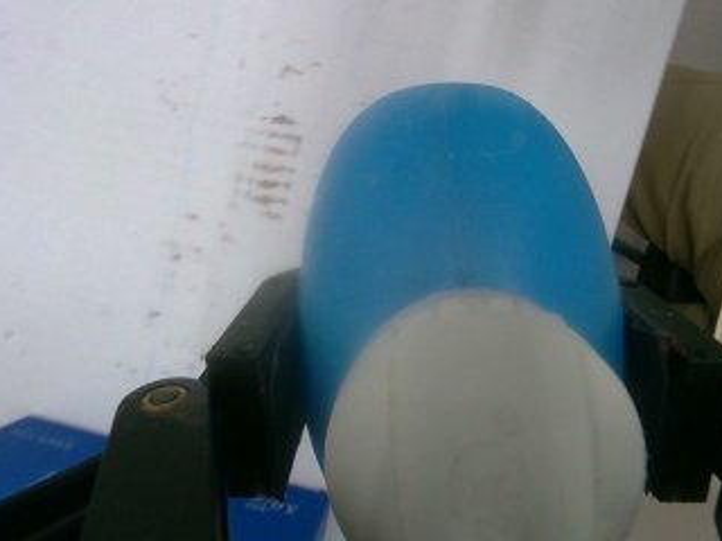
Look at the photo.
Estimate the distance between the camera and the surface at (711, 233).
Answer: 43.2 cm.
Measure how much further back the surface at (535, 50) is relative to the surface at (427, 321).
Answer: 25.3 cm.
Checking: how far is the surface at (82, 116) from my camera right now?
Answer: 36.8 cm.
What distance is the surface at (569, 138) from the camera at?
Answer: 31.8 cm.
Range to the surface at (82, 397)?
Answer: 39.5 cm.
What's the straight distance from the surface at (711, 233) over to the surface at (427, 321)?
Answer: 49.1 cm.
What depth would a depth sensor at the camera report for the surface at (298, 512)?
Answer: 35.1 cm.
